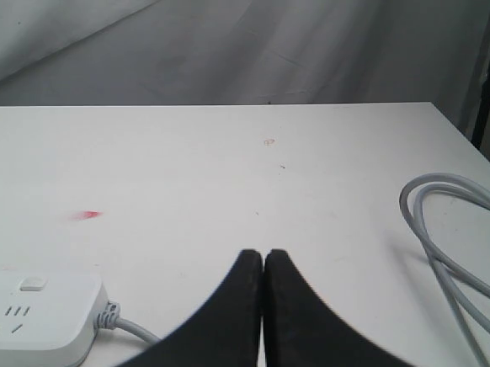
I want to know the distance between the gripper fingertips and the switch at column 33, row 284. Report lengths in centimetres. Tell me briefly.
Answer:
26.2 cm away.
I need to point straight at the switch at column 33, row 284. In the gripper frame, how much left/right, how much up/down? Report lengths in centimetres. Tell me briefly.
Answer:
Move the gripper 16.8 cm left and 10.5 cm down.
